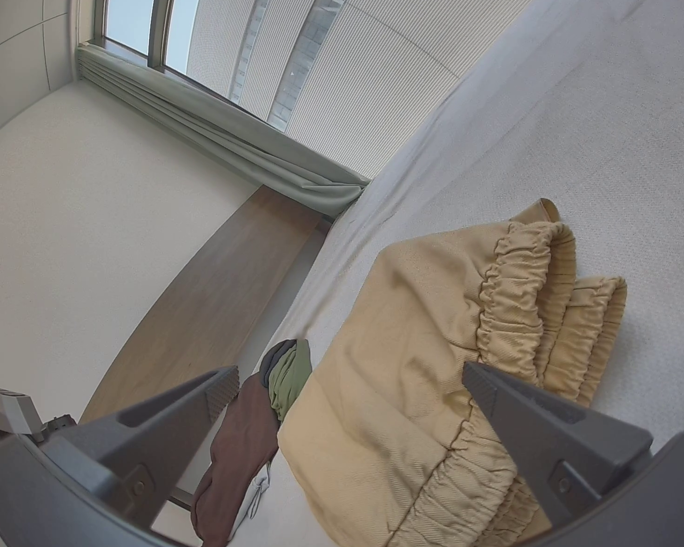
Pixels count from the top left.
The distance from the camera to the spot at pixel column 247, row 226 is 113 centimetres.
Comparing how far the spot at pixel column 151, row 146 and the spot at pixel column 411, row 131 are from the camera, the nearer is the spot at pixel column 411, row 131.
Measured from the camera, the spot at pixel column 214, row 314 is 90 centimetres away.
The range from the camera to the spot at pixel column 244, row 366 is 88 centimetres.
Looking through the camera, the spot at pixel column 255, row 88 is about 96 centimetres away.
